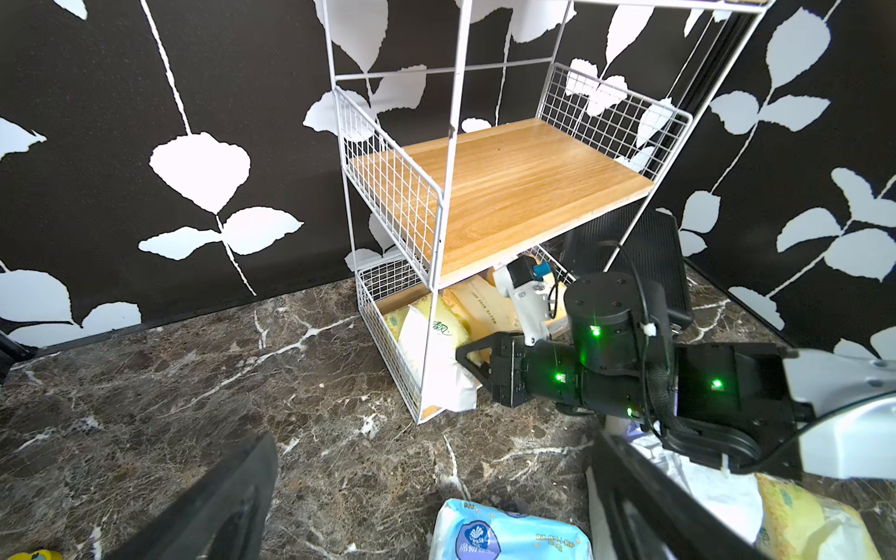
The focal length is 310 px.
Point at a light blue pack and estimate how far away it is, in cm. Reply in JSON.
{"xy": [477, 531], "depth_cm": 29.8}
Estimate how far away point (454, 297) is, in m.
0.46
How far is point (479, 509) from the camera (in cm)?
31.2
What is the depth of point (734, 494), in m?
0.30
